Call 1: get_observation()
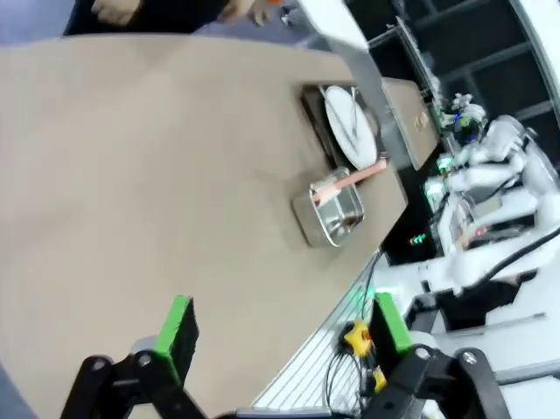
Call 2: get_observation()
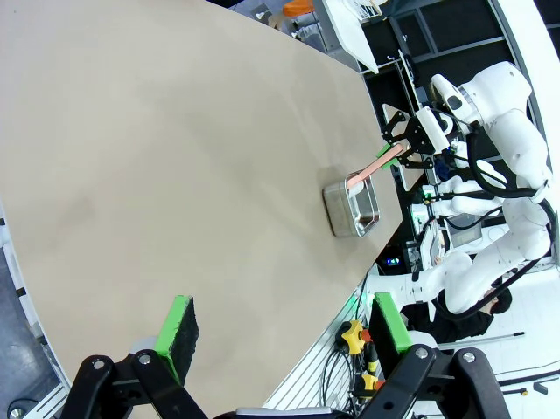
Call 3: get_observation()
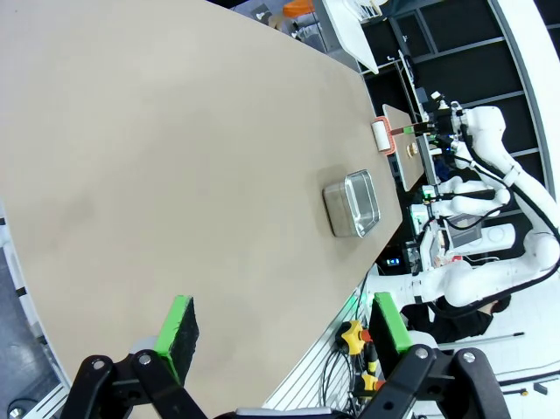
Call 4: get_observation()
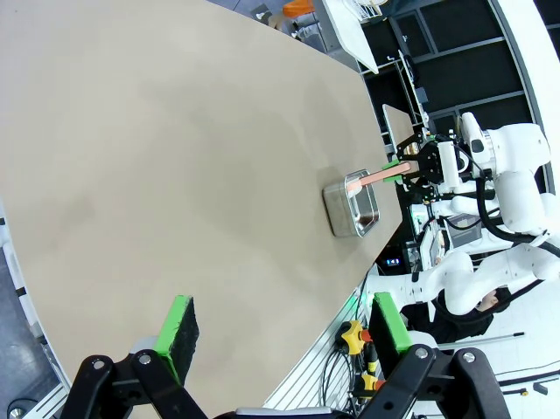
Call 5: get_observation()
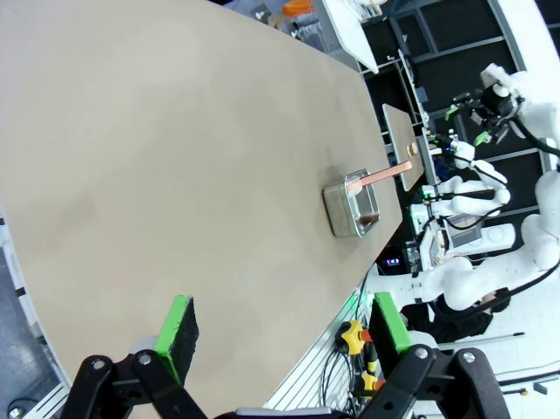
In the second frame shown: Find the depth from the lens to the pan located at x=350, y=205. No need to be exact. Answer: Approx. 588 millimeters.
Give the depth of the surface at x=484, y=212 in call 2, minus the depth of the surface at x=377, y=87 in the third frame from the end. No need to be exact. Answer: -2608 millimeters.
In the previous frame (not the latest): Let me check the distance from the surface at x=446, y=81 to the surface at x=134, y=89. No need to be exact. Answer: Approx. 4853 millimeters.
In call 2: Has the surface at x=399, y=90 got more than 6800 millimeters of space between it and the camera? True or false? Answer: False.
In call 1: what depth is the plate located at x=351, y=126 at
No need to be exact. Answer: Approx. 871 millimeters.
